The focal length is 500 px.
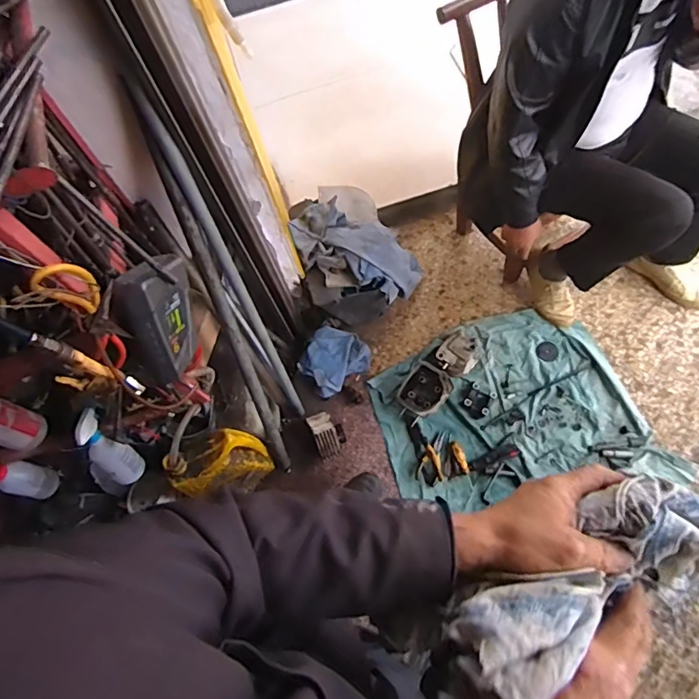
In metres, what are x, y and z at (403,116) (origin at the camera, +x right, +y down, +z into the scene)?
(0.191, -0.832, 1.787)

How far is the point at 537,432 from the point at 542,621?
1.185 meters

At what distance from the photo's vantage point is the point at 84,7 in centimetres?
76.5

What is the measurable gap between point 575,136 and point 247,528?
111.6 centimetres

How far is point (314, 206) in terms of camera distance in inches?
59.38

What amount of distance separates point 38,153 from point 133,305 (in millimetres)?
251

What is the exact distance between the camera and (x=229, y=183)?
1.056 m

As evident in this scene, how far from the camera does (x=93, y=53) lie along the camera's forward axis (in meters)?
0.821

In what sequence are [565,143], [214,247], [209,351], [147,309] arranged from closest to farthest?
[147,309], [214,247], [565,143], [209,351]

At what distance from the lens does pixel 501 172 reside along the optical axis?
118.1 cm

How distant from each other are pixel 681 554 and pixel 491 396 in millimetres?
1135

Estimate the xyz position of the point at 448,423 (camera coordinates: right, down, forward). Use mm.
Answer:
(289, 217, 1467)

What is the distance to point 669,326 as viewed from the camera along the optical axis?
1.530 m

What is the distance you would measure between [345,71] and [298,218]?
2.602 feet

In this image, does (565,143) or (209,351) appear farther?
(209,351)

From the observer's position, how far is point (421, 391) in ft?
4.809

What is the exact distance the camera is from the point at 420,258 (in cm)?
170.8

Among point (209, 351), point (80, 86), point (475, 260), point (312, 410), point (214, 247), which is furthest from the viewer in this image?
point (475, 260)

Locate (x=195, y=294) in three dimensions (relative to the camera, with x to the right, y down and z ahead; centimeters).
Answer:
(-39.6, -14.1, 129.1)

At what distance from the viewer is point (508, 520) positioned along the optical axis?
0.378 m

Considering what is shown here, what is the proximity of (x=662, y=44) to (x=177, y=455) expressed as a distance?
1.377 meters

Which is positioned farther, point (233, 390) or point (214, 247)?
point (233, 390)

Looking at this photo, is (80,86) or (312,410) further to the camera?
(312,410)
